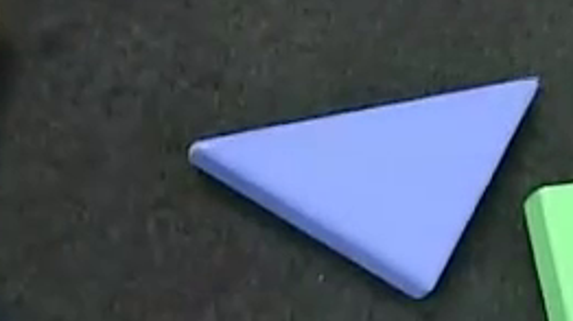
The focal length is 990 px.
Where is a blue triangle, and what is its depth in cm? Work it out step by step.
Position in the image: (383, 184)
Opposite edges: (362, 109), (395, 287)
Size in pixels = sqrt((395 - 362)**2 + (287 - 109)**2) = 181 px
Actual size ~ 3.2 cm
Depth = focal length * actual size / size in pixels = 990 * 3.2 / 181 = 17.5 cm
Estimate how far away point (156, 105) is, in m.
0.176
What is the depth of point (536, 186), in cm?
18.8
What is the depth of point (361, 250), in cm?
17.1
